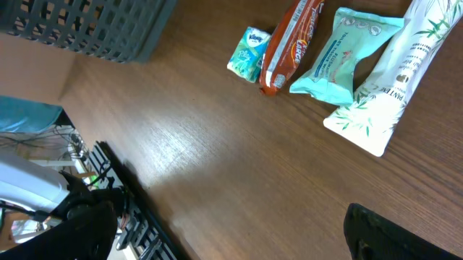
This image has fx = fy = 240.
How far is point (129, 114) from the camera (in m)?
0.578
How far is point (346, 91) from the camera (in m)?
0.271
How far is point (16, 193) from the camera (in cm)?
34.5
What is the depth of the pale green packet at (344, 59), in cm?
27.6
